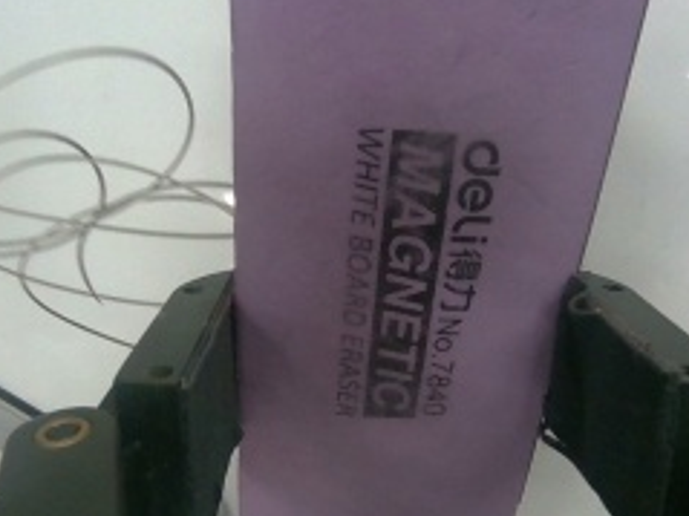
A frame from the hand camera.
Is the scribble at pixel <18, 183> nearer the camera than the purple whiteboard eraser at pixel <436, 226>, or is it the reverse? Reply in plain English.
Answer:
Going with the purple whiteboard eraser.
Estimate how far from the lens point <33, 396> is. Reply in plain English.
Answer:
Roughly 177 millimetres.
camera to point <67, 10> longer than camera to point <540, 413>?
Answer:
yes
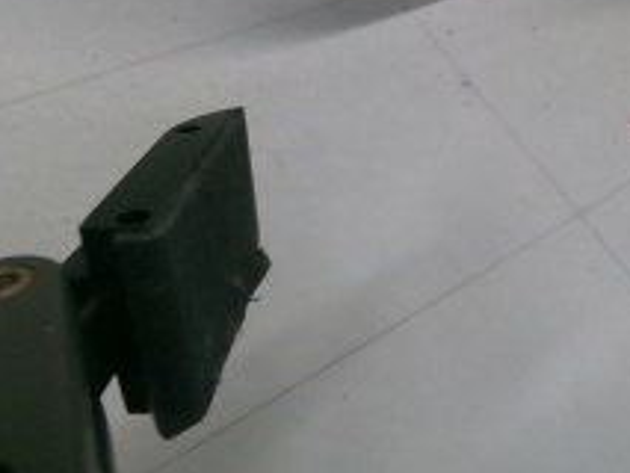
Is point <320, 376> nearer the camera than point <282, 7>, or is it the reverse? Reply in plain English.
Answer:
Going with point <320, 376>.
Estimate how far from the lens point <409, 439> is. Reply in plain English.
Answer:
Roughly 133 millimetres.
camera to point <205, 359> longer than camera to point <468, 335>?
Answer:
no
